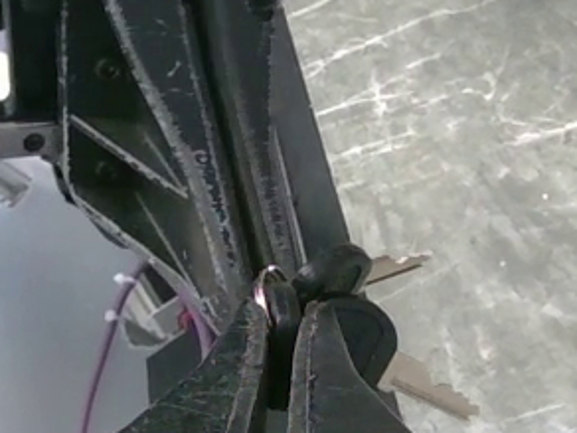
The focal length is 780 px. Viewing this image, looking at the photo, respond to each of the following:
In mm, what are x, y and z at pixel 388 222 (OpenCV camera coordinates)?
(62, 4, 483)

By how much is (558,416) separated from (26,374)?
1.428 ft

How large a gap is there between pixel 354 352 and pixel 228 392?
5.9 cm

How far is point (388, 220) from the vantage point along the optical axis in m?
0.484

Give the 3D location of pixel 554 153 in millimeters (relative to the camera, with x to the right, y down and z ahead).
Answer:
(150, -36, 433)

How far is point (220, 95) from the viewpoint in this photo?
0.180 m

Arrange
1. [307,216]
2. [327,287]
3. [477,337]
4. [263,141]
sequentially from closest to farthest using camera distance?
[327,287] < [263,141] < [477,337] < [307,216]

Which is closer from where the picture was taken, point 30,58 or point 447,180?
point 30,58

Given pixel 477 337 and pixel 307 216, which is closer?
pixel 477 337

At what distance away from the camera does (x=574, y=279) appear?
0.384 m

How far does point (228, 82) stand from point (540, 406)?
253 mm

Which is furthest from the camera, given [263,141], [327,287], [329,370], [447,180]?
[447,180]

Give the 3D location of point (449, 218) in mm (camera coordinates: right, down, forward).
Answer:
(95, 1, 454)

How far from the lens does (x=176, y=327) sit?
0.541m

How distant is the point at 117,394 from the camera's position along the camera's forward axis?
54.6 centimetres

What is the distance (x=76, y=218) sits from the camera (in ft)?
2.346

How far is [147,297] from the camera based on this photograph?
579 mm

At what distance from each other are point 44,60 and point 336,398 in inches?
5.93

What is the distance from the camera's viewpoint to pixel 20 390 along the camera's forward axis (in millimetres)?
620

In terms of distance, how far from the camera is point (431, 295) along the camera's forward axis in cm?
43.2

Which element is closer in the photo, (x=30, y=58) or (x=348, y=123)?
(x=30, y=58)

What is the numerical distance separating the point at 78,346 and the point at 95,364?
0.035 meters

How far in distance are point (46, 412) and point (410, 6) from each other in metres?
0.409
